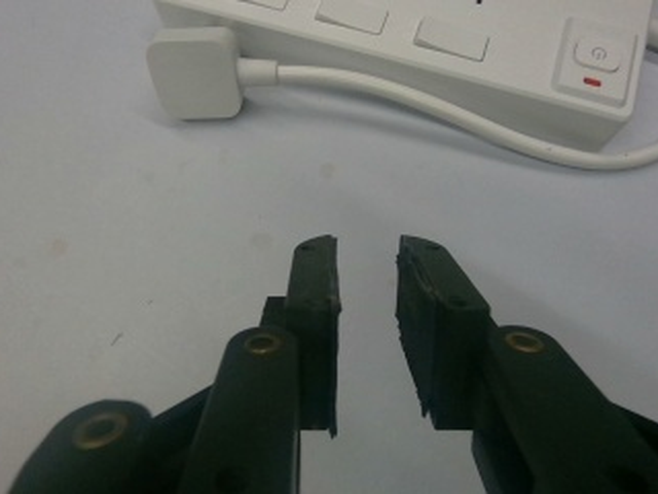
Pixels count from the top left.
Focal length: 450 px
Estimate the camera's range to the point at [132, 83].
Close to 21.7 cm.
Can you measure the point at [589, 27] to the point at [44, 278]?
Roughly 25.2 cm.
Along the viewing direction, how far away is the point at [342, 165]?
Somewhere near 19.9 cm.
